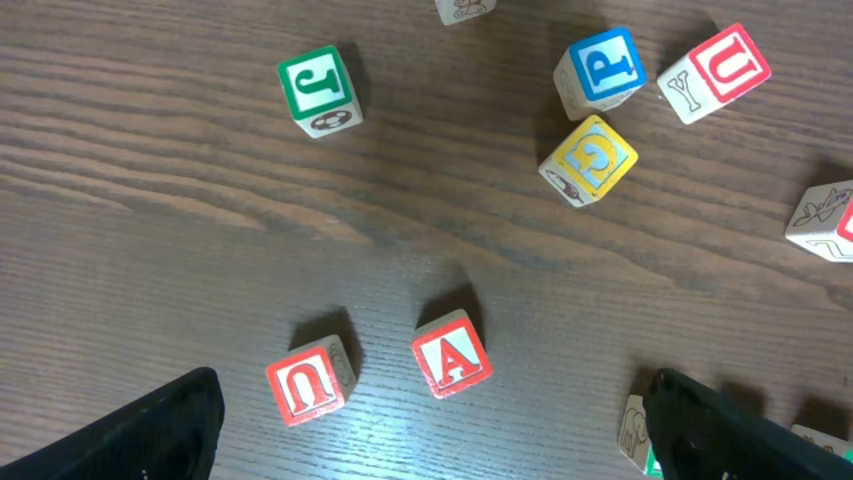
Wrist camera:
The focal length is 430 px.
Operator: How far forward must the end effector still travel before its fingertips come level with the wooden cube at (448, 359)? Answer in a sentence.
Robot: Projected onto the approach axis, the distance from the fingertips to the wooden cube at (448, 359) comes to 8.3 cm.
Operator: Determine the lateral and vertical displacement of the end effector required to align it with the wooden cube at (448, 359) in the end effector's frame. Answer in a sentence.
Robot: To line the gripper up with the wooden cube at (448, 359) in its own frame, it should move 0.9 cm to the right and 6.4 cm down.
